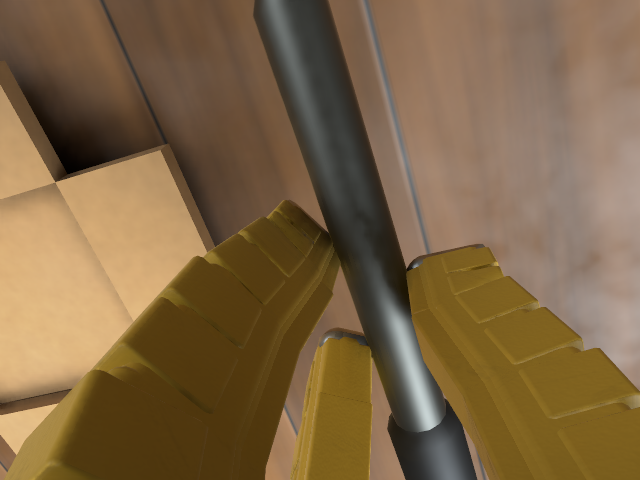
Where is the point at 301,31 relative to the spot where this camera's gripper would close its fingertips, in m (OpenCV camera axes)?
(-0.015, -0.057, -0.035)

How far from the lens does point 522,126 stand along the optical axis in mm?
169

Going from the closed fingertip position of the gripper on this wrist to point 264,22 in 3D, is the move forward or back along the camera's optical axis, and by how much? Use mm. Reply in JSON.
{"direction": "back", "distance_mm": 33}

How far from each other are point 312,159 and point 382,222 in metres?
0.022

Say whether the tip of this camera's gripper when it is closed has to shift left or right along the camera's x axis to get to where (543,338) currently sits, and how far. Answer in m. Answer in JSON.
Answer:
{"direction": "right", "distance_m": 0.029}

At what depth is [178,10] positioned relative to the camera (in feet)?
0.528

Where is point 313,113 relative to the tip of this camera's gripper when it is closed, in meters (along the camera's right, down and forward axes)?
(-0.012, -0.043, -0.028)

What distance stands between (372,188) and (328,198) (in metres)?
0.010

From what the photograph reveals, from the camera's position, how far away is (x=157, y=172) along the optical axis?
0.167 m

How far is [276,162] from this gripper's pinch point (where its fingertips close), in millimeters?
69

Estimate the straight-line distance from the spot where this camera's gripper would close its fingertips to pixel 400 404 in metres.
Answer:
0.033

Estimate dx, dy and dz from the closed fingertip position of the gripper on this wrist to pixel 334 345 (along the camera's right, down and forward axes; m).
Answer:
(-0.007, 0.012, 0.001)

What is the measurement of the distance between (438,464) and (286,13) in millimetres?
125

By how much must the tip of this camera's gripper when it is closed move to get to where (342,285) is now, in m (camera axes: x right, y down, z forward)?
(-0.002, 0.002, 0.068)

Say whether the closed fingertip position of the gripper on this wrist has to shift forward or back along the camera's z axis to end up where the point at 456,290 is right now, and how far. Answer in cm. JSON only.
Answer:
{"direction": "back", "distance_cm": 2.4}

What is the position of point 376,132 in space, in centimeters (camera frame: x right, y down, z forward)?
(1.9, -3.7, 17.4)

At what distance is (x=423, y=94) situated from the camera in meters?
0.167

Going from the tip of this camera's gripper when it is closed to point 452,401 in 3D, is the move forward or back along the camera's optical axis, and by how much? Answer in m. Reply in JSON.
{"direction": "back", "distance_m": 0.036}

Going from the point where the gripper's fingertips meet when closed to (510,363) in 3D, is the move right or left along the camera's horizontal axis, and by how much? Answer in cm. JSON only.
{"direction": "right", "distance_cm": 2.2}

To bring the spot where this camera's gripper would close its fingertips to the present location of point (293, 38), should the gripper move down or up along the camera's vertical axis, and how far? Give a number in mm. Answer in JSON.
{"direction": "up", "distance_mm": 56}
